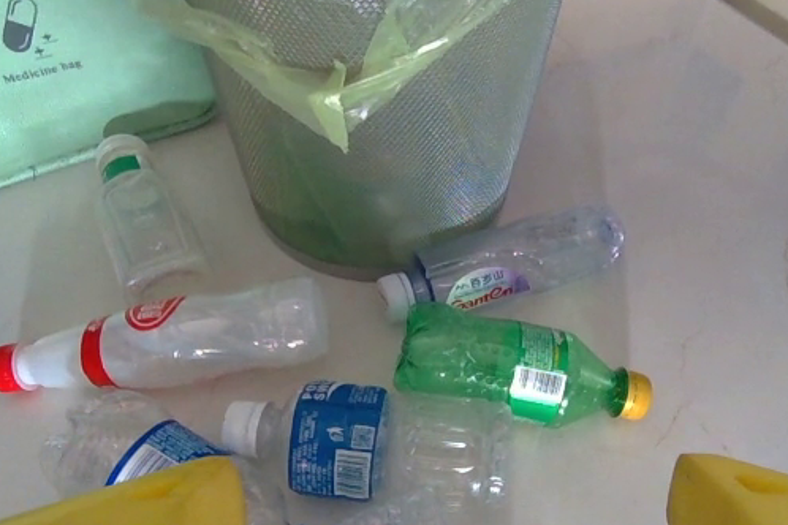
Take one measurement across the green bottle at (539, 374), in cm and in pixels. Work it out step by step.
Real span ≈ 15.8 cm
Edges: (404, 341), (650, 401)
Span in the image = sqrt((650 - 404)^2 + (401 - 341)^2) = 253 px
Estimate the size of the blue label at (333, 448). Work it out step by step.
Real span ≈ 6.0 cm
Edges: (328, 495), (342, 382)
Span in the image = sqrt((342 - 328)^2 + (495 - 382)^2) = 114 px
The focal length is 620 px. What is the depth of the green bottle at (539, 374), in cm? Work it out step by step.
Distance = focal length * real span / span in the image = 620 * 15.8 / 253 = 38.7 cm
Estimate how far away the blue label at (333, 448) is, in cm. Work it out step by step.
Distance = focal length * real span / span in the image = 620 * 6.0 / 114 = 32.6 cm
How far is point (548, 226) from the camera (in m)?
0.453
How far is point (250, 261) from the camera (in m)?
0.470
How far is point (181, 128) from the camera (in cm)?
54.8
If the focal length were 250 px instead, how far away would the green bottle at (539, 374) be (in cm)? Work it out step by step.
Distance = focal length * real span / span in the image = 250 * 15.8 / 253 = 15.6 cm
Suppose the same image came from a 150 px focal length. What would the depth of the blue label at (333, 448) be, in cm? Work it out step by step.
Distance = focal length * real span / span in the image = 150 * 6.0 / 114 = 7.9 cm
